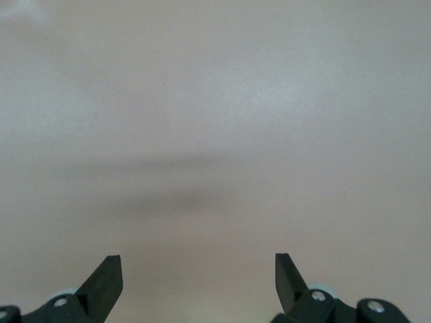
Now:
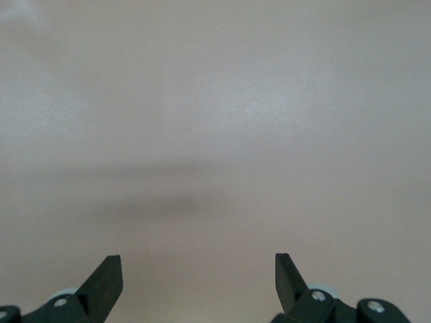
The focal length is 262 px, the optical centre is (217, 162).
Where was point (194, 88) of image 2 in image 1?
[198, 80]
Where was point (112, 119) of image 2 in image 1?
[117, 114]
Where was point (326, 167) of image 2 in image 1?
[337, 158]
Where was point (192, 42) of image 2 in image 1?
[195, 33]
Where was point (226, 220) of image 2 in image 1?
[234, 214]
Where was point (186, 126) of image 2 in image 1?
[191, 119]
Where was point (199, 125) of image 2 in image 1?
[204, 118]
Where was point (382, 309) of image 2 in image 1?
on the gripper
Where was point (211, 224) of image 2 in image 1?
[219, 218]
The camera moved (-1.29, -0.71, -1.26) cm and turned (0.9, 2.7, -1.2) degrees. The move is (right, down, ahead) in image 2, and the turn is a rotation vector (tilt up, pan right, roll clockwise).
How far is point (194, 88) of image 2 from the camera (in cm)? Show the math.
Match in image 1: (198, 80)
Lens distortion: small
With the camera's turn undone = (198, 80) rotated by (-0.9, -2.7, 1.2) degrees = (187, 84)
Parallax in x = 187 − 194 = -7 px, too small to triangulate
Estimated depth ≈ 60.8 cm
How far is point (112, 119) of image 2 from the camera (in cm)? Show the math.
Match in image 1: (117, 114)
Lens distortion: small
With the camera's turn undone = (117, 114) rotated by (-0.9, -2.7, 1.2) degrees = (104, 115)
Parallax in x = 104 − 112 = -8 px, too small to triangulate
Estimated depth ≈ 61.8 cm
